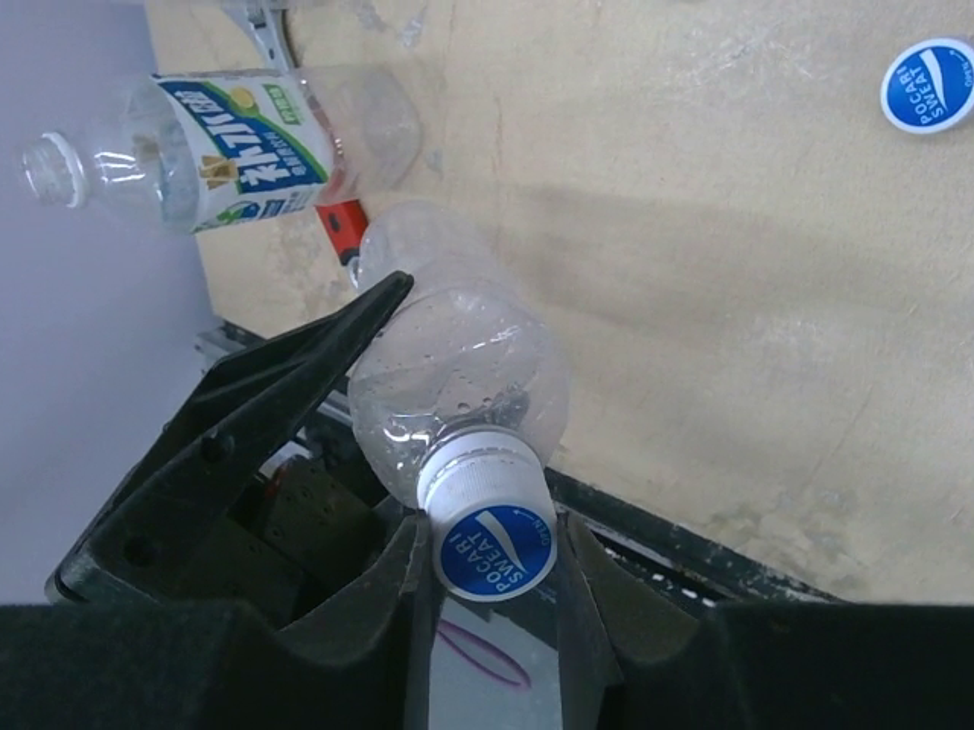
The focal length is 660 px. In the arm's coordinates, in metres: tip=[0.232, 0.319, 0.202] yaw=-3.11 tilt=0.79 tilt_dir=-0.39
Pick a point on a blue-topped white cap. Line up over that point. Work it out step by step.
Blue-topped white cap: at (495, 548)
Where the gripper would land: (497, 535)
Error right in the picture ~ 0.004 m
Error up in the picture ~ 0.003 m
Picture right, in the arm's axes = (cos(yaw), sin(yaw)) = (cos(-3.11), sin(-3.11)) = (-1.000, -0.032)
Picture up, in the arm's axes = (-sin(yaw), cos(yaw)) = (0.032, -1.000)
Move = error right * picture right + error up * picture up = 0.004 * (-1.000, -0.032) + 0.003 * (0.032, -1.000) = (-0.004, -0.003) m
Target = tip + move = (0.232, 0.319) + (-0.004, -0.003) = (0.228, 0.316) m
Distance to move = sqrt((-0.004)**2 + (-0.003)**2) = 0.005 m
Lined up before moving (within 0.02 m)? 0.005 < 0.02, so yes
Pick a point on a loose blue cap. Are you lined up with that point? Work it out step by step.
Loose blue cap: at (933, 85)
Where the gripper would land: (497, 535)
Error right in the picture ~ 0.028 m
Error up in the picture ~ 0.090 m
Picture right, in the arm's axes = (cos(yaw), sin(yaw)) = (cos(-3.11), sin(-3.11)) = (-1.000, -0.032)
Picture up, in the arm's axes = (-sin(yaw), cos(yaw)) = (0.032, -1.000)
Move = error right * picture right + error up * picture up = 0.028 * (-1.000, -0.032) + 0.090 * (0.032, -1.000) = (-0.025, -0.091) m
Target = tip + move = (0.232, 0.319) + (-0.025, -0.091) = (0.207, 0.228) m
Distance to move = sqrt((-0.025)**2 + (-0.091)**2) = 0.094 m
Lined up (within 0.02 m)? 0.094 >= 0.02, so no
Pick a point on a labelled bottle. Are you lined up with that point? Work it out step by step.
Labelled bottle: at (216, 152)
Where the gripper would land: (497, 535)
Error right in the picture ~ -0.228 m
Error up in the picture ~ 0.059 m
Picture right, in the arm's axes = (cos(yaw), sin(yaw)) = (cos(-3.11), sin(-3.11)) = (-1.000, -0.032)
Picture up, in the arm's axes = (-sin(yaw), cos(yaw)) = (0.032, -1.000)
Move = error right * picture right + error up * picture up = -0.228 * (-1.000, -0.032) + 0.059 * (0.032, -1.000) = (0.230, -0.052) m
Target = tip + move = (0.232, 0.319) + (0.230, -0.052) = (0.462, 0.267) m
Distance to move = sqrt(0.230**2 + (-0.052)**2) = 0.236 m
Lined up (within 0.02 m)? 0.236 >= 0.02, so no
